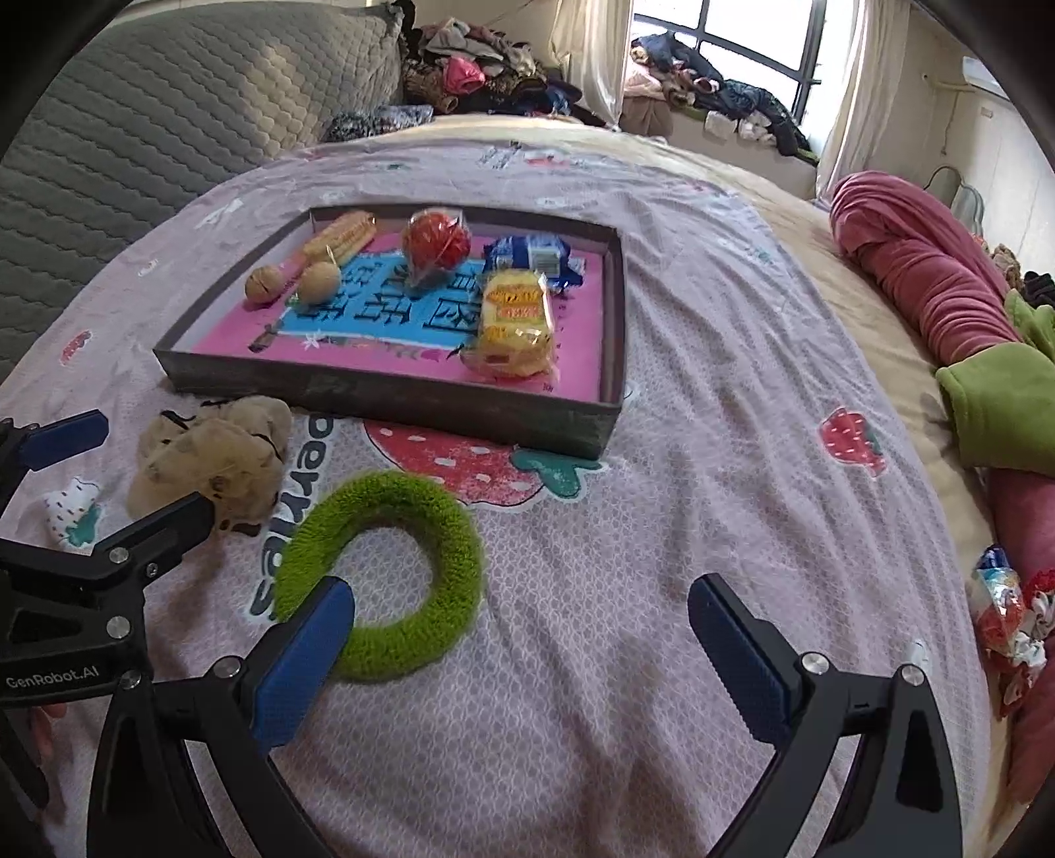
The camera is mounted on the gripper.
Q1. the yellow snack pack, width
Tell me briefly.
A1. The yellow snack pack: about 4 cm.

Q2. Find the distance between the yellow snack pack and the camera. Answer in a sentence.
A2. That's 20 cm.

